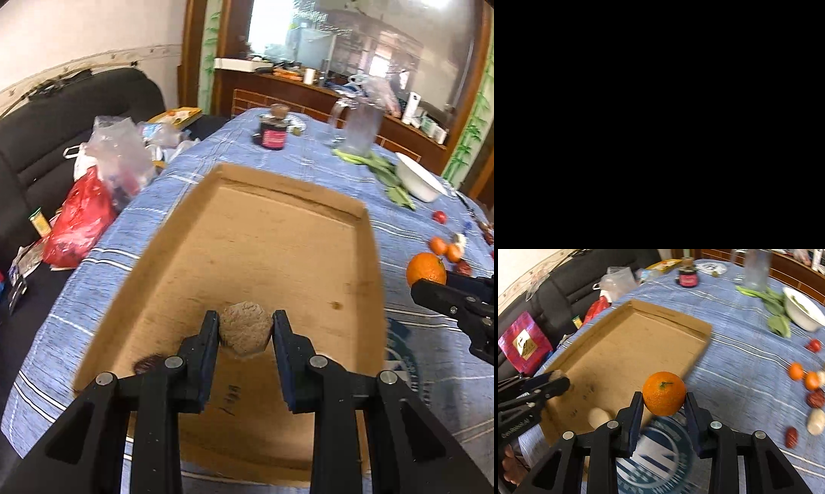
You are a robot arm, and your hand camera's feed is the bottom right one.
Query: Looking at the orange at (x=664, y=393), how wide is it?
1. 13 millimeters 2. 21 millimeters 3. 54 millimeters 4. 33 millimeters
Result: 4
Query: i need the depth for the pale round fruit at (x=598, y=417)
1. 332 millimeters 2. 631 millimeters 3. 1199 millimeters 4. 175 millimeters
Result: 4
